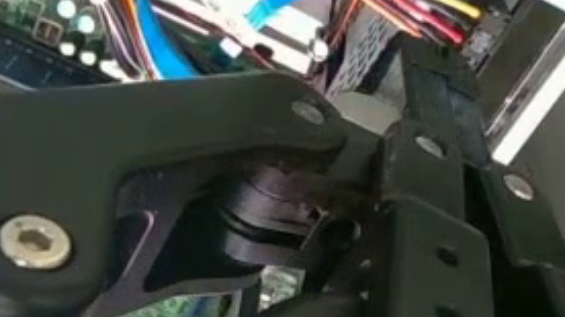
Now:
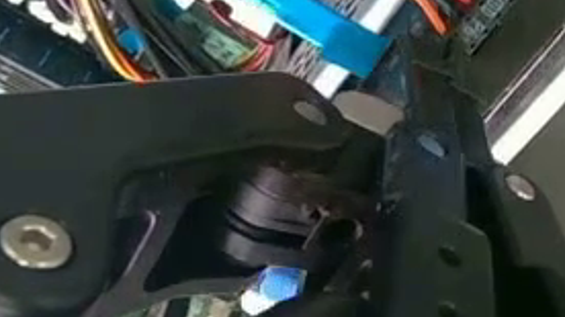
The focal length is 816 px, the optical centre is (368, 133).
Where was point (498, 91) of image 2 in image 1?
[496, 106]
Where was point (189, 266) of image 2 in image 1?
on the gripper
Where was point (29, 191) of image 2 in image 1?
on the gripper
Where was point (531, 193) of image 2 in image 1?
on the gripper
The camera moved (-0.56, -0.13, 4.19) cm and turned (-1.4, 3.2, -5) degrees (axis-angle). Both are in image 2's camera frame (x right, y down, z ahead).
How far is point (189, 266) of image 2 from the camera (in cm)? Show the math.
In image 1: it moves with the camera, so can't triangulate
Depth by eye: about 10.5 cm
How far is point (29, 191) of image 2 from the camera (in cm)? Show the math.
In image 1: it moves with the camera, so can't triangulate
Depth by eye: about 7.6 cm
